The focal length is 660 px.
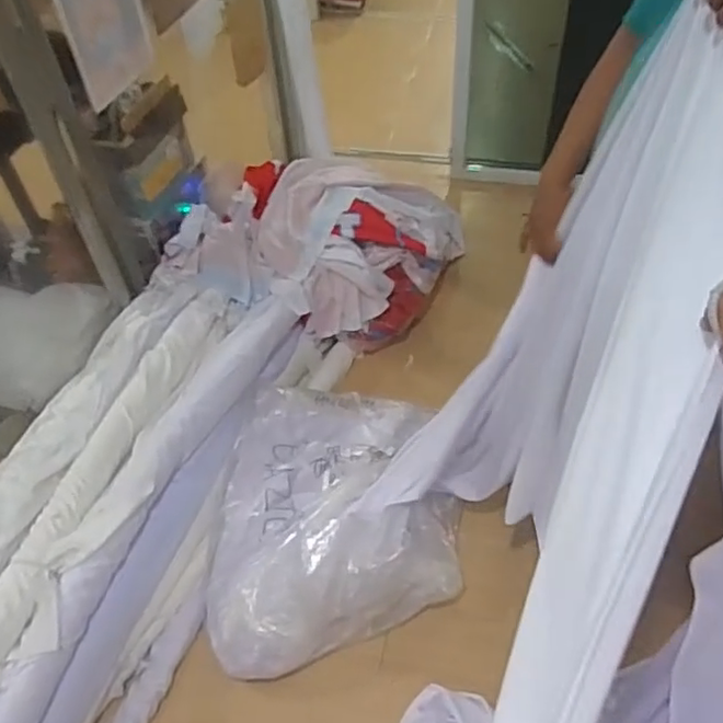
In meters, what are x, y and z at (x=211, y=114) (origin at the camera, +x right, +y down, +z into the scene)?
(-0.517, -0.855, 2.281)

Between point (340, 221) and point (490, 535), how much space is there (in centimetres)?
104.6

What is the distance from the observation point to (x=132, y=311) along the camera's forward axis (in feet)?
5.970

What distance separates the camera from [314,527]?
1443mm

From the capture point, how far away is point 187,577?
5.263 feet

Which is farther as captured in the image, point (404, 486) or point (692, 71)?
point (404, 486)

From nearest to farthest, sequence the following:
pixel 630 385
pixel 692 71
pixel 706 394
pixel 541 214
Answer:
pixel 706 394 → pixel 630 385 → pixel 692 71 → pixel 541 214

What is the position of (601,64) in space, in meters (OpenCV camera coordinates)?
(0.407, -0.503, 1.115)

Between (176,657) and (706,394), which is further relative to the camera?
(176,657)

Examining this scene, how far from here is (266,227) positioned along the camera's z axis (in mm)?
2052

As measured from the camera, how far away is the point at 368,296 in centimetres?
194.9

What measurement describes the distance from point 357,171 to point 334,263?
16.47 inches

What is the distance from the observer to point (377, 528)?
4.883 feet

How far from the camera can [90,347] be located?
182.4 centimetres

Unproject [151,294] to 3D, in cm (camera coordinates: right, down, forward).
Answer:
(-59.4, -19.1, 186.6)

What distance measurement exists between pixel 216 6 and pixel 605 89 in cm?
142.5

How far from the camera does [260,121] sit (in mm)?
2527

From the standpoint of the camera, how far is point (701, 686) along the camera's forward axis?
29.64 inches

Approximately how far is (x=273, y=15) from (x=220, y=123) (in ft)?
1.507

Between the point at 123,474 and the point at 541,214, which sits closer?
the point at 541,214

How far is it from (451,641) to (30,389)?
1.251m

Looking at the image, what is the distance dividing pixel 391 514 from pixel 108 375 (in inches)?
31.68

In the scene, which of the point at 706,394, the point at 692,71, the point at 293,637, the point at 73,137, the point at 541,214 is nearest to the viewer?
the point at 706,394
